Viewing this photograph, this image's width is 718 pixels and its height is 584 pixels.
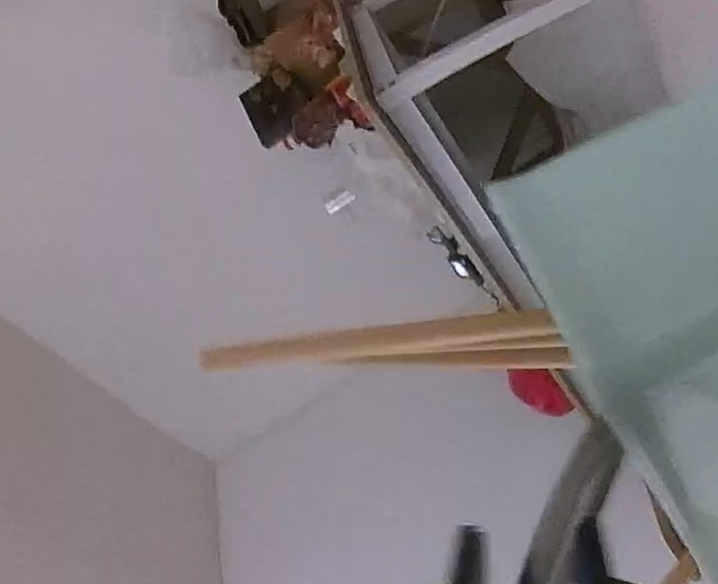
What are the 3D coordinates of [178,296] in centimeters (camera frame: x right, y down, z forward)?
(-79.7, -0.4, 263.9)

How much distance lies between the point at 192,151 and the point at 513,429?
1.636 metres

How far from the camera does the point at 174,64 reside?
185.0 cm

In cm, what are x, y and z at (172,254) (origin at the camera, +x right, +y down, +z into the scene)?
(-78.4, -17.1, 250.3)

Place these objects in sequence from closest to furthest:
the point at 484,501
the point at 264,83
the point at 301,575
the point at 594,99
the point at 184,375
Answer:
the point at 594,99
the point at 264,83
the point at 484,501
the point at 301,575
the point at 184,375

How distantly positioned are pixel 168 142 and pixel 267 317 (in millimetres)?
940

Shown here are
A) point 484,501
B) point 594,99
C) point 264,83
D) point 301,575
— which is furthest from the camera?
point 301,575

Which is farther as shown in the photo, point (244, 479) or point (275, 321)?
point (244, 479)

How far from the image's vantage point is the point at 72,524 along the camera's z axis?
7.759 ft

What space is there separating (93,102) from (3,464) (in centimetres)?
145.4

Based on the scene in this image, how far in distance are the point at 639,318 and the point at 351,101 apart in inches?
52.41

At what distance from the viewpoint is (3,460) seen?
7.377 ft

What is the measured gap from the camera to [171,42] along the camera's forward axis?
6.021 ft

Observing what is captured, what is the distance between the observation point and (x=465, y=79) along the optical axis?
1895mm

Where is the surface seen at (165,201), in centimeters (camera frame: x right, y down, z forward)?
(-76.9, -36.5, 233.5)

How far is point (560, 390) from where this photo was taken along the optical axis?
1388 millimetres

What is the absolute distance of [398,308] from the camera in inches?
110.66

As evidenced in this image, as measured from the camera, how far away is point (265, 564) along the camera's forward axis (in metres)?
2.757

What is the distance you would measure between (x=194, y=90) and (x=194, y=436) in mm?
1926

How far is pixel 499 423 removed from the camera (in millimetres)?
2389

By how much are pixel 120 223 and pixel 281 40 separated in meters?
1.080

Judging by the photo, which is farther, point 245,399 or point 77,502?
point 245,399

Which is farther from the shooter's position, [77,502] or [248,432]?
[248,432]
